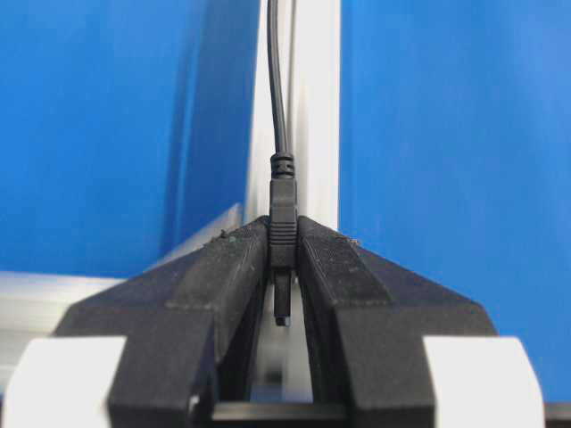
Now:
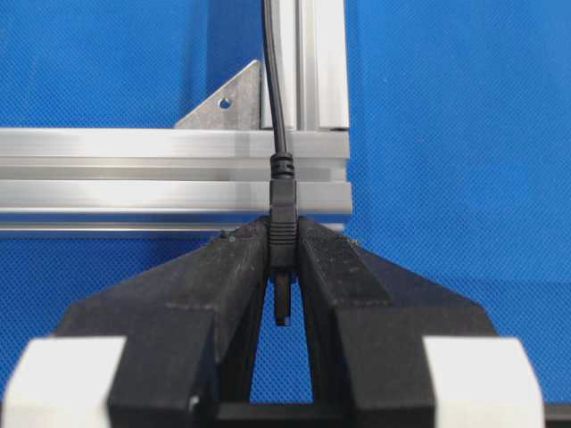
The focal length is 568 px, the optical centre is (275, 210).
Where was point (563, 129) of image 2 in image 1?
[569, 293]
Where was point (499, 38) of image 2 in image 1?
[504, 183]
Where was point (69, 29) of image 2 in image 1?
[33, 140]
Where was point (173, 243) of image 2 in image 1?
hidden
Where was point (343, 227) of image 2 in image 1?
hidden
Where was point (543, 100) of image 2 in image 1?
[549, 258]
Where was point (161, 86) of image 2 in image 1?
[132, 215]
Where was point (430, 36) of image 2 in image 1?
[431, 175]
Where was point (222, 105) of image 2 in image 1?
hidden
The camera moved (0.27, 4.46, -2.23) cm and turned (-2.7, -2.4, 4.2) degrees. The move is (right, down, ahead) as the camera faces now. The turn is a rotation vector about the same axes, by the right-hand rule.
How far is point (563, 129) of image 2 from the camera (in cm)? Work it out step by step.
In image 1: (569, 293)
Lens distortion: small
Without the rotation = (569, 293) rotated by (2.7, 2.4, -4.2) degrees = (603, 244)
Disparity in y = 244 − 129 = 115 px
Pixels from centre = 244 − 210 = 34 px
Depth = (focal length × move down − pixels from centre × move ahead) ÷ disparity = (568 × 4.46 − 34 × (-2.23)) ÷ 115 = (2533.28 − (-75.82)) ÷ 115 = 2609.1 ÷ 115 = 22.7 cm
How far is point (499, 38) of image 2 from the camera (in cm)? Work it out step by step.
In image 1: (504, 183)
Lens distortion: small
Without the rotation = (504, 183) rotated by (2.7, 2.4, -4.2) degrees = (529, 137)
Disparity in y = 137 − 38 = 99 px
Pixels from centre = 137 − 210 = -73 px
Depth = (focal length × move down − pixels from centre × move ahead) ÷ disparity = (568 × 4.46 − (-73) × (-2.23)) ÷ 99 = (2533.28 − 162.79) ÷ 99 = 2370.49 ÷ 99 = 23.9 cm
